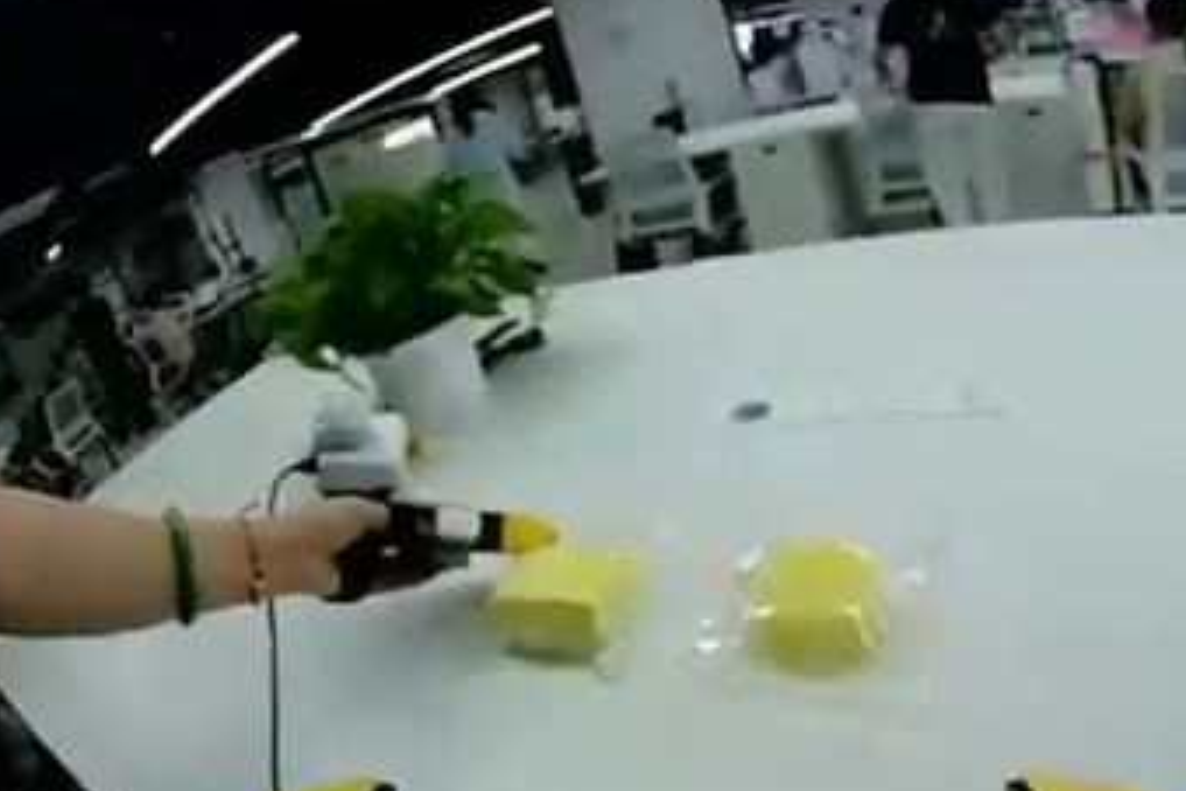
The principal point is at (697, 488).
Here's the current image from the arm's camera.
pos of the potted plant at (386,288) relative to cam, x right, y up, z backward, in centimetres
(-35.5, 20.2, -76.9)
